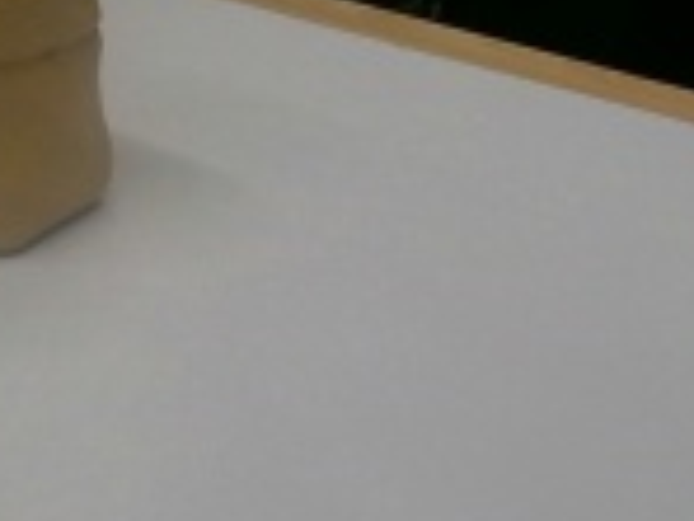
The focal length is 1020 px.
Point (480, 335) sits 11.2 inches from the camera.
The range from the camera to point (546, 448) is 9.6 inches.
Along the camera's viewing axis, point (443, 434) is 9.7 inches out.
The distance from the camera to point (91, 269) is 11.7 inches.
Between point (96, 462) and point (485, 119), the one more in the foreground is point (96, 462).
